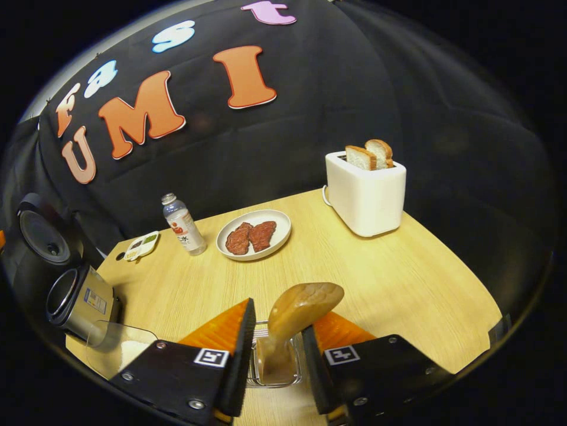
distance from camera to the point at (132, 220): 68.5 centimetres
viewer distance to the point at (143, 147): 52.4 centimetres
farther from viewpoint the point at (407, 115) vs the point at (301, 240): the point at (407, 115)
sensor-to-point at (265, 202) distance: 65.1 centimetres
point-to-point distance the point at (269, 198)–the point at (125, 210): 67.5 centimetres
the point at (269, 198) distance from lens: 69.0 centimetres
